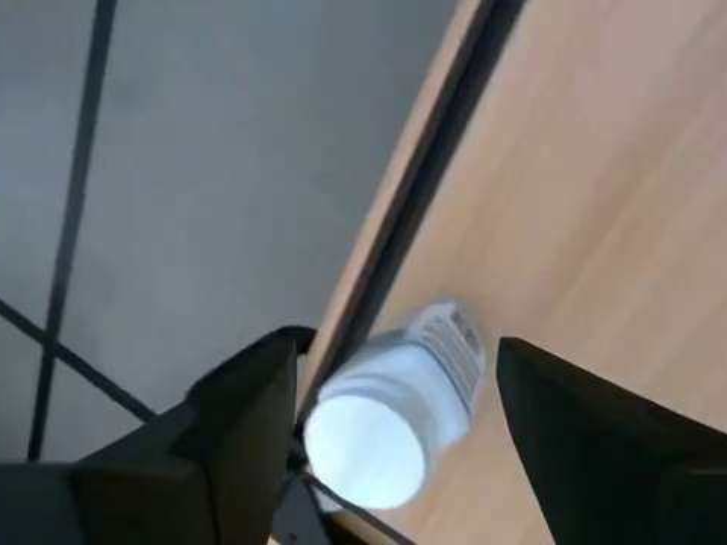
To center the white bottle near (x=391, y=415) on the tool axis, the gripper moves 0.1 inches right and 1.2 inches down.
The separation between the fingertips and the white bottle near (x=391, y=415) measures 1.5 inches.
